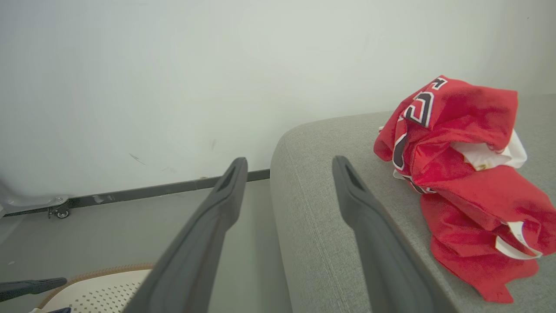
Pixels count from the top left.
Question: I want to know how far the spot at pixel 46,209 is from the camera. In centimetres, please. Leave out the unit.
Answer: 83.2

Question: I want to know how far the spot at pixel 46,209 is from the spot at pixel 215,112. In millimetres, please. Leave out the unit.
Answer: 812

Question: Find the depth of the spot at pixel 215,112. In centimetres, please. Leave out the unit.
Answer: 74.0

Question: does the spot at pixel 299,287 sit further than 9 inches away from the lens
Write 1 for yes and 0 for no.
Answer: 1

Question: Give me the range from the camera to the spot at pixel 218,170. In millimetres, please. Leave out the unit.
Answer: 882

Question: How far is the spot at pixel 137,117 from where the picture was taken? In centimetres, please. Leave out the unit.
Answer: 70.9

